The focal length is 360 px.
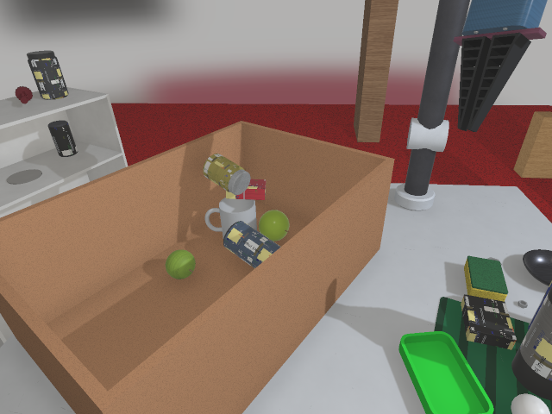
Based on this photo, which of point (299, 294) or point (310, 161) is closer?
point (299, 294)

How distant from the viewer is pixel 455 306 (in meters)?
0.656

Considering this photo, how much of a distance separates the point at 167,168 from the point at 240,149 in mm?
221

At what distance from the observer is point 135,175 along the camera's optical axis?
2.281ft

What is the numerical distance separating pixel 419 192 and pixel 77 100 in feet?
3.648

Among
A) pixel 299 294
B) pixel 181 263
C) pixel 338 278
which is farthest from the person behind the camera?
pixel 181 263

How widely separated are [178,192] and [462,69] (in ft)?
1.918

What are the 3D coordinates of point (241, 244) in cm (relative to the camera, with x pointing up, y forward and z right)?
(-7.5, 71.3, -6.8)

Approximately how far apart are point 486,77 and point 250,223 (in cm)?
51.8

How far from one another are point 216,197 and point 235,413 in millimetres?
521

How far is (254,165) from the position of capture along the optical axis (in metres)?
0.923

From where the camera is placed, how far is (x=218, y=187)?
35.16 inches

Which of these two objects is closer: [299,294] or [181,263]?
[299,294]

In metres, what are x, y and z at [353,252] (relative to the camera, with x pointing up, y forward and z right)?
(-0.084, 0.666, 0.144)

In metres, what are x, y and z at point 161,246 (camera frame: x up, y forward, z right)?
(-0.088, 0.805, -0.257)

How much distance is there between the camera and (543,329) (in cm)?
47.8

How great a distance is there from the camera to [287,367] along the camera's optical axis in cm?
56.2

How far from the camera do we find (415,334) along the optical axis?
583 millimetres

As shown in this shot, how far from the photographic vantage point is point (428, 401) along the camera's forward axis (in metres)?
0.490

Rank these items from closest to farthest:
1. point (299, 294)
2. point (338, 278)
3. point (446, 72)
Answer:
1. point (299, 294)
2. point (338, 278)
3. point (446, 72)

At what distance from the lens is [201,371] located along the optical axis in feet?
1.277

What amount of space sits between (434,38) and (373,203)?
39.3 centimetres
